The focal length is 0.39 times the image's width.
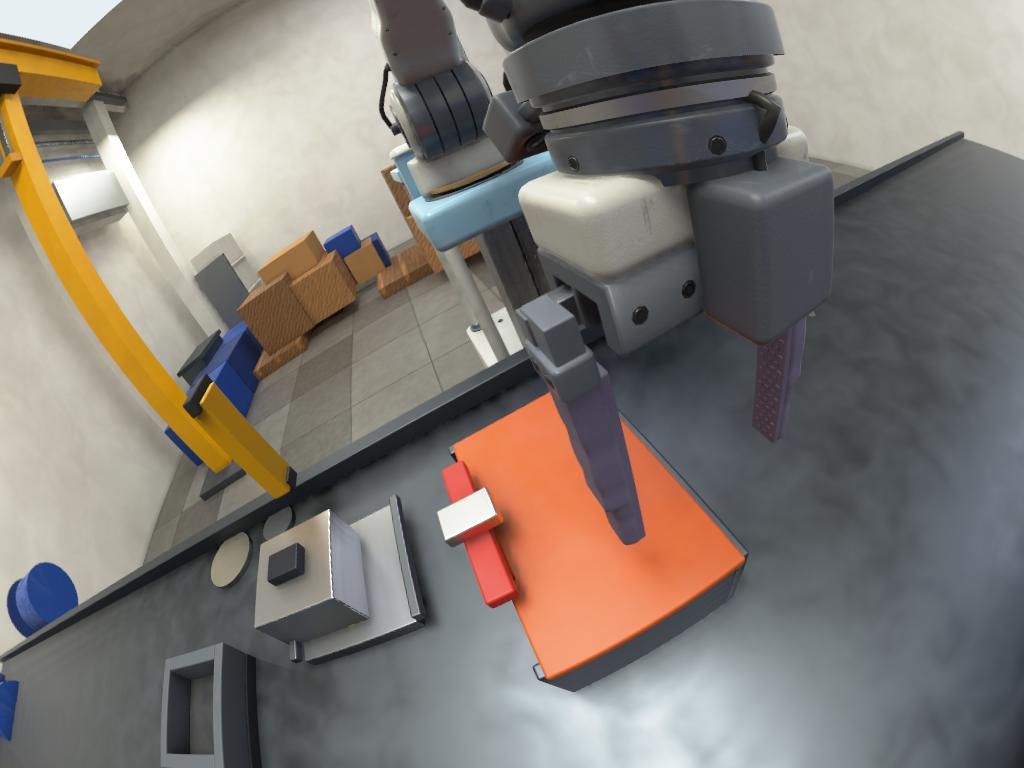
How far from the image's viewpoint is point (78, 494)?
1608 millimetres

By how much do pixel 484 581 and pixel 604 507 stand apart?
9.7cm

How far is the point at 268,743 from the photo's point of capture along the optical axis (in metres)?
0.214

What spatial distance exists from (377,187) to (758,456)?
5.751 meters

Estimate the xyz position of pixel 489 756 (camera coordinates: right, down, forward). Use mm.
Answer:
(-15, 255, 189)

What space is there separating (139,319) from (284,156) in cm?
282.1

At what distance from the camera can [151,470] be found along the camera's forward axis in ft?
8.352

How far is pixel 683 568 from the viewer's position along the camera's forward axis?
180 millimetres

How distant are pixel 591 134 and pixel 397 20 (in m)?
0.355

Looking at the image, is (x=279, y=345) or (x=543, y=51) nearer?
(x=543, y=51)

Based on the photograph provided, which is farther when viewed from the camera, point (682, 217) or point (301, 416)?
point (301, 416)

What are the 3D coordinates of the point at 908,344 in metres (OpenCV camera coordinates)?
(0.439, -0.044, 0.285)

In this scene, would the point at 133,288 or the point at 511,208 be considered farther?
the point at 133,288

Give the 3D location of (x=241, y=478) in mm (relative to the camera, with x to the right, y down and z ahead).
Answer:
(-1877, 656, 2279)

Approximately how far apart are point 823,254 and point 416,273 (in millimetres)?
3882

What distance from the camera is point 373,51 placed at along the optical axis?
381.0cm

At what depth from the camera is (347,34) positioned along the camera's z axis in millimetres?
3545

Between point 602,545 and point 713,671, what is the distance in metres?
0.125

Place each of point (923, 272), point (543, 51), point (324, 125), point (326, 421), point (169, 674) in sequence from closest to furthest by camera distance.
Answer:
1. point (543, 51)
2. point (169, 674)
3. point (923, 272)
4. point (326, 421)
5. point (324, 125)

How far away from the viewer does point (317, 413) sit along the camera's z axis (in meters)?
2.510

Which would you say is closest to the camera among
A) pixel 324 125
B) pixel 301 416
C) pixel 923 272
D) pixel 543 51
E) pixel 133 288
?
pixel 543 51

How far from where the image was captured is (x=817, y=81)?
2381mm

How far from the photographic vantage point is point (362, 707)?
0.238 m
